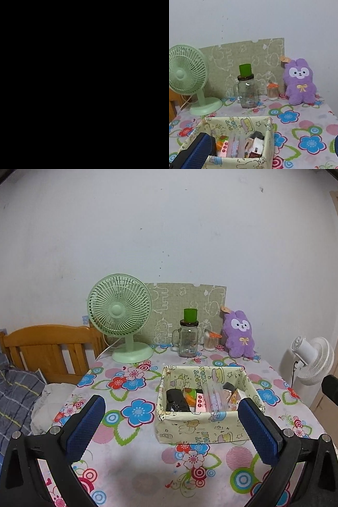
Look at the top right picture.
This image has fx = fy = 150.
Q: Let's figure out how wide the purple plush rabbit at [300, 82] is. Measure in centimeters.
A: 12.9 cm
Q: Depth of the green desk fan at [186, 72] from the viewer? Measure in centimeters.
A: 49.2 cm
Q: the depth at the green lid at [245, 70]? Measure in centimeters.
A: 59.8 cm
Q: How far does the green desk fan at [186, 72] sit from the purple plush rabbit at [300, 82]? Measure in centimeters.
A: 46.5 cm
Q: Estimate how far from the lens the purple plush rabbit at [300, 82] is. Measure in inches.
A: 24.6 in
